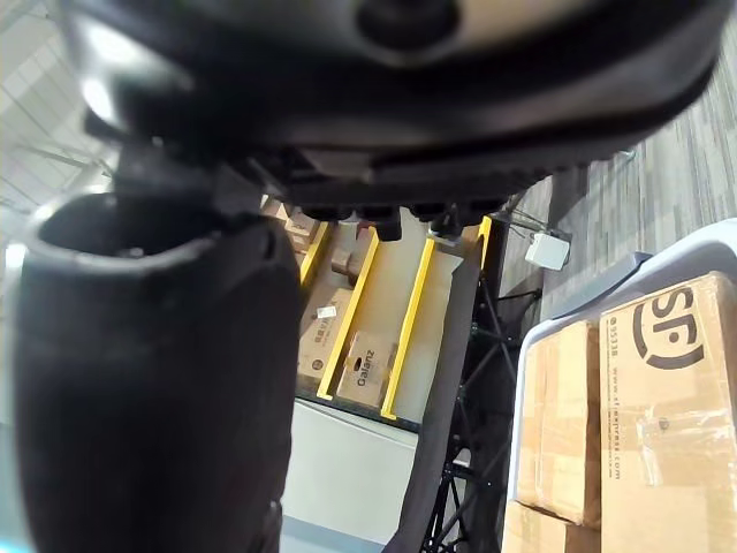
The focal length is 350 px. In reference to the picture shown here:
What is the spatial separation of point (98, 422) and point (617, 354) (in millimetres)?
423

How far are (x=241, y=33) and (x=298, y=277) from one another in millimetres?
37

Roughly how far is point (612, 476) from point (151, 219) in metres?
0.426

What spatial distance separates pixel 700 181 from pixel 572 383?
106.1cm

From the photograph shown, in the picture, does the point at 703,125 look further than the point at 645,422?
Yes

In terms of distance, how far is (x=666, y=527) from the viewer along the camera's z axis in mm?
259

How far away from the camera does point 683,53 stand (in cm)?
4.0

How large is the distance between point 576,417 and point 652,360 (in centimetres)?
12.7

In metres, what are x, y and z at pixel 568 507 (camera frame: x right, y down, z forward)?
(0.208, 0.240, 0.374)

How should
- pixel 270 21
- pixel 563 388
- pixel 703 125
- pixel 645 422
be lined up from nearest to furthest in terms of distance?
pixel 270 21
pixel 645 422
pixel 563 388
pixel 703 125

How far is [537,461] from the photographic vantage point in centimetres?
45.3

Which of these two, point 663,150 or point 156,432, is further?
point 663,150

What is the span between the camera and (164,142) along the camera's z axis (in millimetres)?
44

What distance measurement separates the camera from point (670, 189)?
3.768 feet

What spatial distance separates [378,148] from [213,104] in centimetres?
2.2

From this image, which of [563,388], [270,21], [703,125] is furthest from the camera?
[703,125]

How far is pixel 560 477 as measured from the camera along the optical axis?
39.9 centimetres

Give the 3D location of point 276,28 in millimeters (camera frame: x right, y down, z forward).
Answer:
(-11, -27, 37)

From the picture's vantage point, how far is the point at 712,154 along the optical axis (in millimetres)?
1012

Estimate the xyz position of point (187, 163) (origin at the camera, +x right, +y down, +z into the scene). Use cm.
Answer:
(-2.5, -1.6, 4.5)

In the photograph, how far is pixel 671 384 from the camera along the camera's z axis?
28.3 cm

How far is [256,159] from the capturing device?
0.160 feet

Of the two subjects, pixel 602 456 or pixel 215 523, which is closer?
pixel 215 523
